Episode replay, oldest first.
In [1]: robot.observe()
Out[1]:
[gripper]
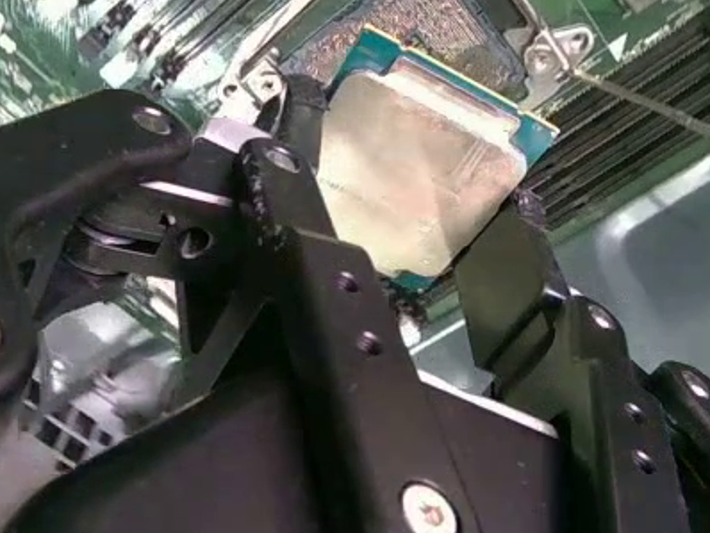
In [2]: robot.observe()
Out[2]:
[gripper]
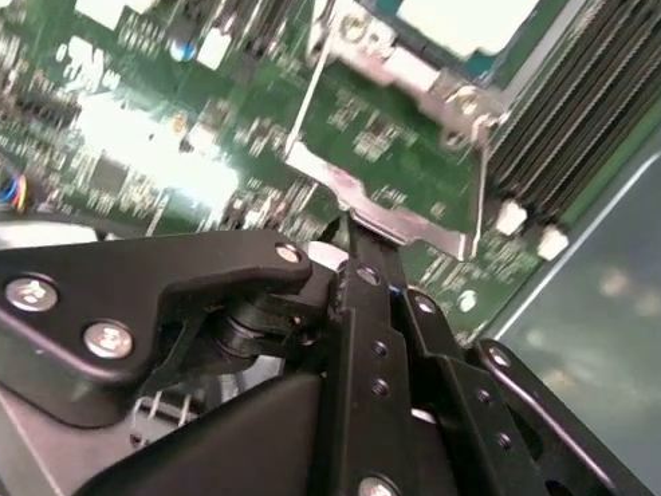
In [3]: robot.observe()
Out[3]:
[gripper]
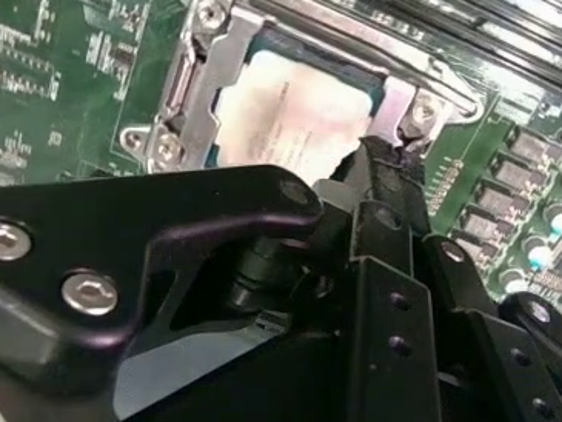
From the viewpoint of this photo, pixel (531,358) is 0.09 meters away.
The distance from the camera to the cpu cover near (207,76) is 0.19 meters.
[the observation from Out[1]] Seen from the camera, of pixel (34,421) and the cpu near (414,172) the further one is pixel (34,421).
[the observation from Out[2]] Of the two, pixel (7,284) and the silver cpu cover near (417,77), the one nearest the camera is pixel (7,284).
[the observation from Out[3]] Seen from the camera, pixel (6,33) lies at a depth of 0.20 meters.
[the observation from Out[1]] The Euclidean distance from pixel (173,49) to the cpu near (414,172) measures 0.11 meters.
